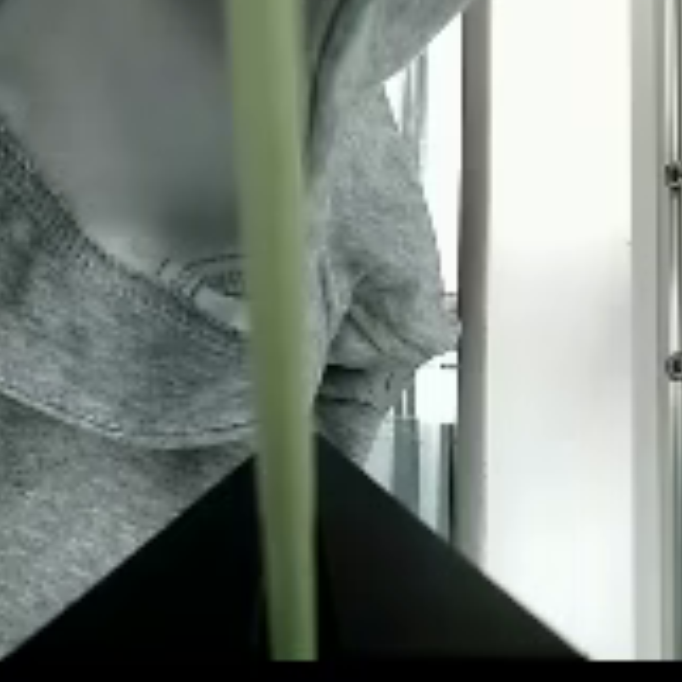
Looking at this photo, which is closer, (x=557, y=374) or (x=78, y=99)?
(x=78, y=99)

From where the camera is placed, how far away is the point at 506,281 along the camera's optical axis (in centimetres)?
33.8

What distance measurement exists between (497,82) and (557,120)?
0.03 meters

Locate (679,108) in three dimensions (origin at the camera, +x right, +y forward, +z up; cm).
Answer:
(12.1, 37.2, 8.4)

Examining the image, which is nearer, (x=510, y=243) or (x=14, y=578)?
(x=14, y=578)

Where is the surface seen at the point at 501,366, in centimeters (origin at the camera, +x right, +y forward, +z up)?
(5.2, 33.5, -0.8)

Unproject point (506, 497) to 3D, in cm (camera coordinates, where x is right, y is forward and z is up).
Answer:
(5.3, 33.3, -5.0)

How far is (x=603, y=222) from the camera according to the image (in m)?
0.36

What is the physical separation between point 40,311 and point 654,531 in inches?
9.03

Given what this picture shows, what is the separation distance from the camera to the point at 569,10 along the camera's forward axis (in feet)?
1.17

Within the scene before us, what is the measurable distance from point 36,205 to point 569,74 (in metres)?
0.20

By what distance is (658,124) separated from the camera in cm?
37.0

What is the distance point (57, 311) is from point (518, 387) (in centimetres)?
16.4

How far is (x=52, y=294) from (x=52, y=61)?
0.172 ft

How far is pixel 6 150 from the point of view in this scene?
22.1 cm

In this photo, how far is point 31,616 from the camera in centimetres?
24.2

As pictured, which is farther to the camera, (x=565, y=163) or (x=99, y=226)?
(x=565, y=163)

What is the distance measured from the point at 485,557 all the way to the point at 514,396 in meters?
0.05

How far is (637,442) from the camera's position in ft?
1.17

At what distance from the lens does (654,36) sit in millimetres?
372

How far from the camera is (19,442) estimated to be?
0.23 metres
